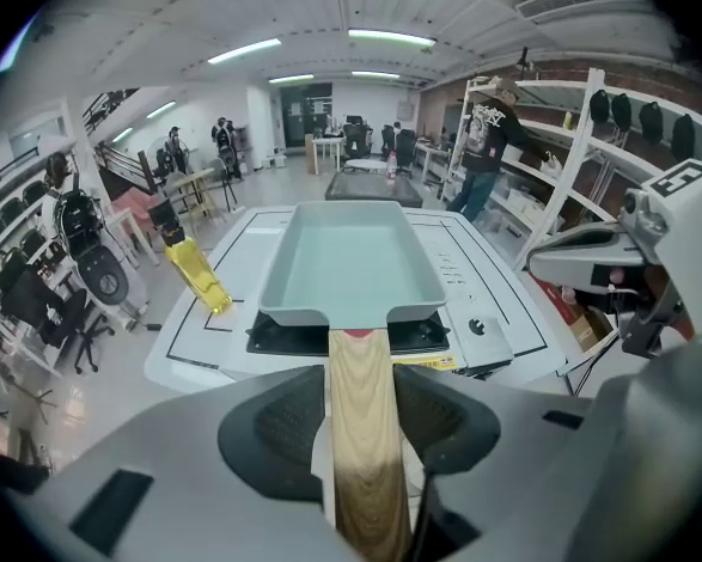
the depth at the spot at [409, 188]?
4 ft

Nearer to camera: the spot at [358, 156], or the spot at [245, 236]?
the spot at [245, 236]

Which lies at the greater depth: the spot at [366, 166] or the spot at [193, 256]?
the spot at [366, 166]

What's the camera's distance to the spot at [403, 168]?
13 ft

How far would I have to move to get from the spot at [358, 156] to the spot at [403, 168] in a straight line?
4 ft

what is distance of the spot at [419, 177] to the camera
13 ft

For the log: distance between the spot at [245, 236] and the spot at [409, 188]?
4 ft

